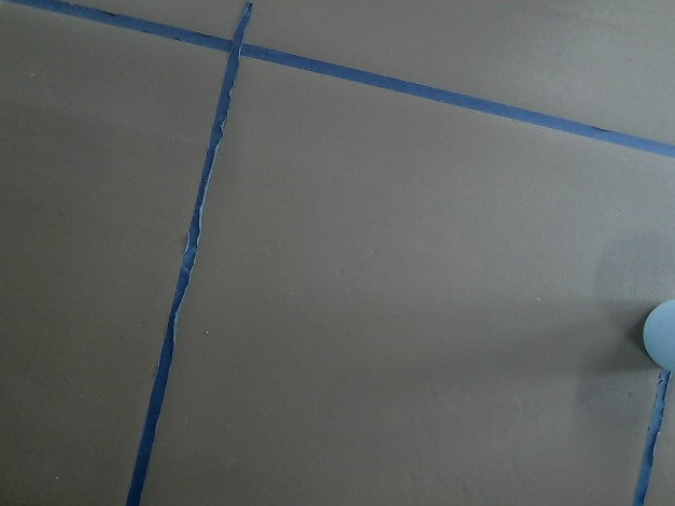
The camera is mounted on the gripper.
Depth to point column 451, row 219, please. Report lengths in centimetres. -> 40.6 cm.
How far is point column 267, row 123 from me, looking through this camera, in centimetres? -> 40.1 cm.
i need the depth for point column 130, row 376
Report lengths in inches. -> 15.4 in.
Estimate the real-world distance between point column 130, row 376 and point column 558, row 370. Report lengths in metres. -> 0.341 m.
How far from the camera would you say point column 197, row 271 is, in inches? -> 15.6 in.
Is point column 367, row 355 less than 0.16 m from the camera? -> No.
